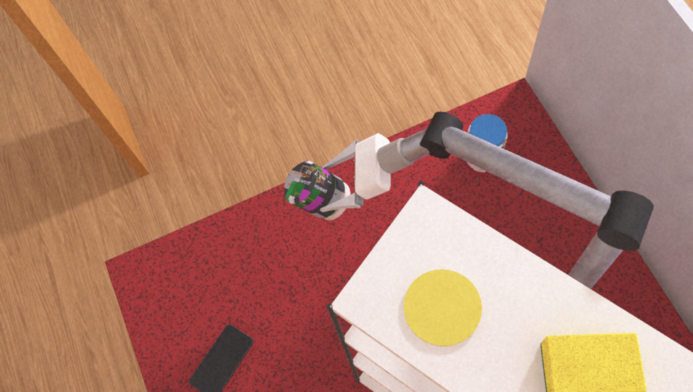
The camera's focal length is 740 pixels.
The z-distance from the camera to the coaster @ 442,307 is 0.90 metres.
The distance between the camera and the phone @ 221,360 comes out to 1.49 metres.
The camera sees the jar @ 315,189 at a depth of 1.31 metres.
Relative to the camera, the spot at 241,352 sits at a depth of 1.49 metres.
In camera coordinates, the spot at 78,190 has a depth of 2.50 metres.
Measured from the camera, the spot at 494,269 is 0.92 metres away.
The spot at 212,368 is at a depth of 1.48 metres.
